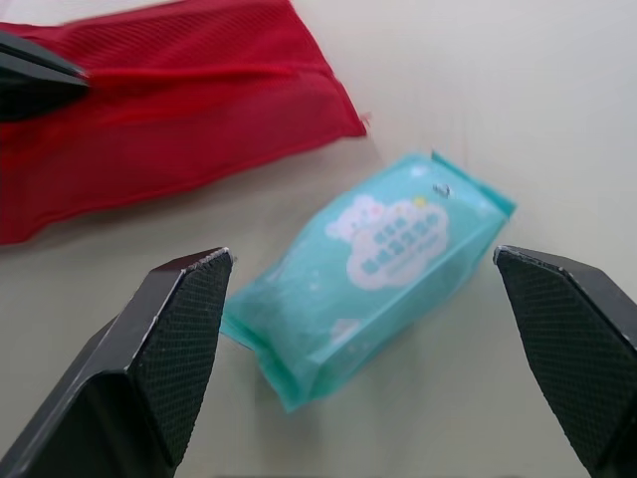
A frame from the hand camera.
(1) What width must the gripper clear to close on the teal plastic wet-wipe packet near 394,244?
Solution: The teal plastic wet-wipe packet near 394,244: about 4.8 centimeters.
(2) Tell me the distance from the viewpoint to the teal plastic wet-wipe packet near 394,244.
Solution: I'd say 12.2 centimeters.
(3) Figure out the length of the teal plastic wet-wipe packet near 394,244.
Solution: It measures roughly 9.8 centimeters.
